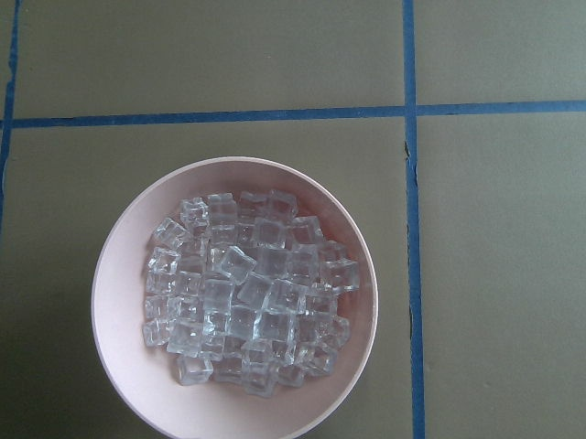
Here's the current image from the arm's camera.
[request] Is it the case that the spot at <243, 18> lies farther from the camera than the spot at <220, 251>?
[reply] yep
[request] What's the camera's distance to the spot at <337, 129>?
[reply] 40.1 centimetres
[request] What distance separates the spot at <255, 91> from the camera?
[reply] 41.4 centimetres
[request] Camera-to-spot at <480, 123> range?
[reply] 38.9 centimetres
